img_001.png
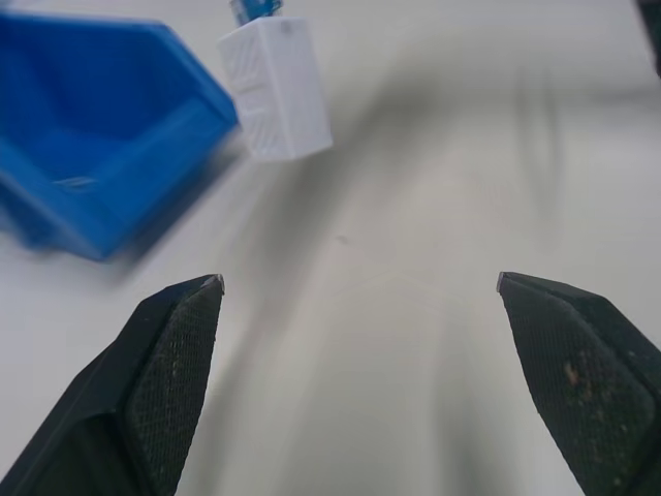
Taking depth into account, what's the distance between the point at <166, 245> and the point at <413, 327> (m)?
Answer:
0.133 metres
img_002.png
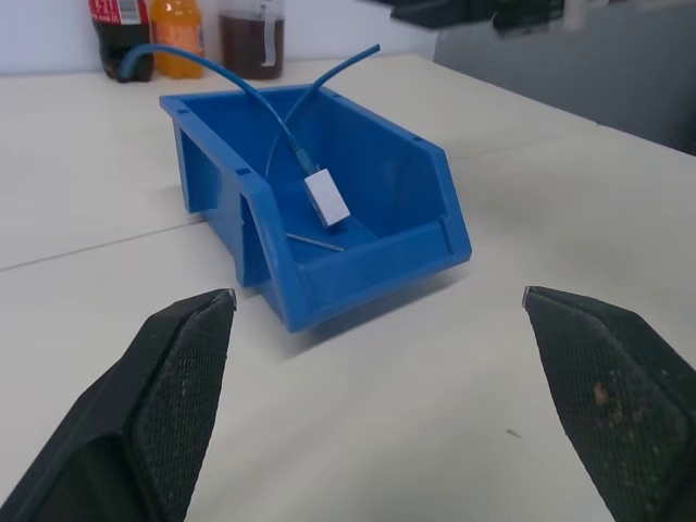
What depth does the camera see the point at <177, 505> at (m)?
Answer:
0.067 metres
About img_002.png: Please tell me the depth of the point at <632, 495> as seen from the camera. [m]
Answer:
0.065 metres
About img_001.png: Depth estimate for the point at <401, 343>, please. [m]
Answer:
0.159 metres
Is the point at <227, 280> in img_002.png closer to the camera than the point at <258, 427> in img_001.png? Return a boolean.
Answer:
False
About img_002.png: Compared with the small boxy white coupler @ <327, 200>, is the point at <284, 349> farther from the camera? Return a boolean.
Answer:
False
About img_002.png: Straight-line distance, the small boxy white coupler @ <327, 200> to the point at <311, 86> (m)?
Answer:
0.088 metres
